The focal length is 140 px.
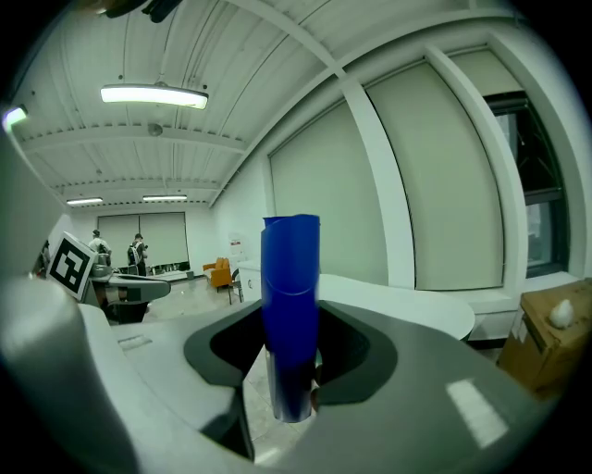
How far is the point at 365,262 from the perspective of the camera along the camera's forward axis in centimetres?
125.4

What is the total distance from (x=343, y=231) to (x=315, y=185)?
0.640 metres

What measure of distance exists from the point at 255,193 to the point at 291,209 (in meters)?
0.824

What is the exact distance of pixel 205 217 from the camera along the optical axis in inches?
178.33

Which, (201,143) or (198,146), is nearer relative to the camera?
(201,143)

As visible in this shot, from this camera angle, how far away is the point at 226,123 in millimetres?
1626

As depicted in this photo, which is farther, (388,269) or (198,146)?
(198,146)

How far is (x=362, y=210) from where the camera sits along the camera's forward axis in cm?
124.0

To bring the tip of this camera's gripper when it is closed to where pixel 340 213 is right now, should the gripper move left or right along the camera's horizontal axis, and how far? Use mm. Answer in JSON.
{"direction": "right", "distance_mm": 487}

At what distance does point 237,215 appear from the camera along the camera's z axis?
2973mm

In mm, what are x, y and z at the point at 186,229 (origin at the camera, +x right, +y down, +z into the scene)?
(-3702, -208, 4098)

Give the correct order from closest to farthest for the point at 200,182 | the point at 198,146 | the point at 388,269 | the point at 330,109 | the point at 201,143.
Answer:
the point at 388,269
the point at 330,109
the point at 201,143
the point at 198,146
the point at 200,182

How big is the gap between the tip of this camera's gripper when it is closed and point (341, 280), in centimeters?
123.3

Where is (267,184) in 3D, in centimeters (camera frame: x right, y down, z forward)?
(-43.0, -81.0, 214.8)

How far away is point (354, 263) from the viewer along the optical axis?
4.391 ft

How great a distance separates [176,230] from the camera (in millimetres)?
3953

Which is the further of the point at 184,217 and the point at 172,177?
the point at 184,217

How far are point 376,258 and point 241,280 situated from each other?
67.86 inches

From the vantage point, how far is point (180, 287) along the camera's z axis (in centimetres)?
323.5

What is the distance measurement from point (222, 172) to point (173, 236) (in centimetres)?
296.4

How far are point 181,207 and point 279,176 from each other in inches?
163.56

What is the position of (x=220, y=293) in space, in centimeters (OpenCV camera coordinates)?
(-163.7, 129.9, 275.8)

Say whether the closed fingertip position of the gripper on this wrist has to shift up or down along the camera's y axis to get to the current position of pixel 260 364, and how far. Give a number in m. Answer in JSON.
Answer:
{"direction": "down", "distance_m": 1.019}

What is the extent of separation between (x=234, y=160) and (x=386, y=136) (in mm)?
2759

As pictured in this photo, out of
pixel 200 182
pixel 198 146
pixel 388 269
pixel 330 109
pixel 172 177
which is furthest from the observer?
pixel 200 182

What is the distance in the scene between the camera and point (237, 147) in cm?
201.8

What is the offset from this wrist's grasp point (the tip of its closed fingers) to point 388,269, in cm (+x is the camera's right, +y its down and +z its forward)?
(76.5, 22.6, 87.9)
